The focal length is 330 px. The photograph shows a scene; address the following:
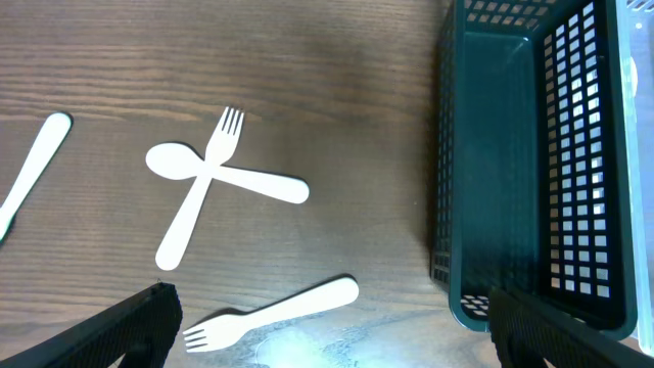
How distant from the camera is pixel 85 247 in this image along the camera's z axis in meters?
0.303

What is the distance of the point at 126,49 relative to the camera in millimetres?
339

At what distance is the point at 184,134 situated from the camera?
0.325m

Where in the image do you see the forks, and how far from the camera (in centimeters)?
(185, 225), 30.9 centimeters

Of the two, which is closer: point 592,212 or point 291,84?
point 592,212

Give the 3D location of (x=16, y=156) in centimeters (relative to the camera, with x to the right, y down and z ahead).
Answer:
(-30.1, -2.7, 31.6)

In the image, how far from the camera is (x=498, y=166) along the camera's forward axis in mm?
326

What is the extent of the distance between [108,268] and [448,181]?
310mm

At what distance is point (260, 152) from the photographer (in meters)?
0.323

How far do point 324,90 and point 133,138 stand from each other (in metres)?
0.194

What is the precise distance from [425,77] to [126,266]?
34.3 centimetres

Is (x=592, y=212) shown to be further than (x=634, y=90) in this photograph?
No

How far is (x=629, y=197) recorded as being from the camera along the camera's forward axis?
0.233 meters

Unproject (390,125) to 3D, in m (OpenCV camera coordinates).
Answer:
(0.061, -0.060, 0.332)

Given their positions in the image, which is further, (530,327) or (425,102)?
(425,102)

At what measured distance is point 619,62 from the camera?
251mm

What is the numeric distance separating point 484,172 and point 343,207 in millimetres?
143

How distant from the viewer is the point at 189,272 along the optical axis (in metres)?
0.302
